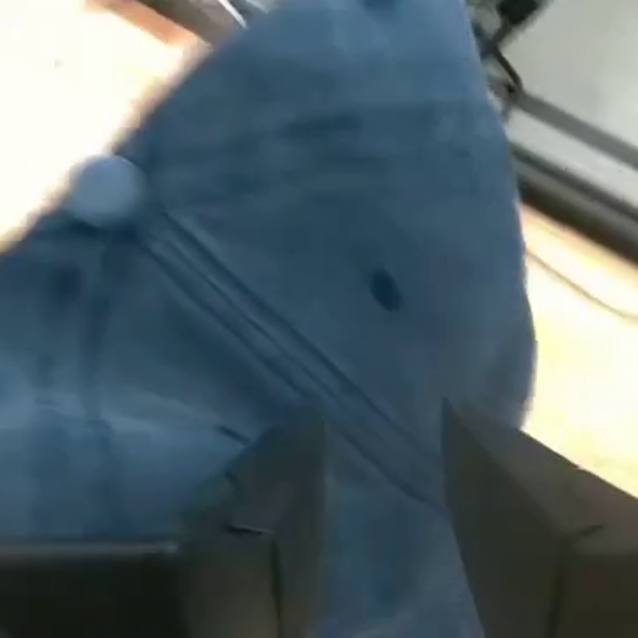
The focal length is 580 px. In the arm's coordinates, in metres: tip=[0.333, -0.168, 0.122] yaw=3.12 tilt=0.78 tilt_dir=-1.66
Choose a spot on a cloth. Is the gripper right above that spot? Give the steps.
Cloth: pixel (300, 282)
Spot straight below the gripper: (379, 440)
Error right in the image: about -0.019 m
Error up in the image: about 0.031 m
Image right, in the arm's axes = (cos(yaw), sin(yaw)) = (cos(3.12), sin(3.12)) = (-1.000, 0.022)
Image up, in the arm's axes = (-sin(yaw), cos(yaw)) = (-0.022, -1.000)
Move = error right * image right + error up * image up = -0.019 * (-1.000, 0.022) + 0.031 * (-0.022, -1.000) = (0.018, -0.031) m
Goal = tip + move = (0.333, -0.168) + (0.018, -0.031) = (0.351, -0.199) m
Distance to move = sqrt(0.018^2 + (-0.031)^2) = 0.036 m
Lined up (within 0.02 m)? 0.036 >= 0.02, so no
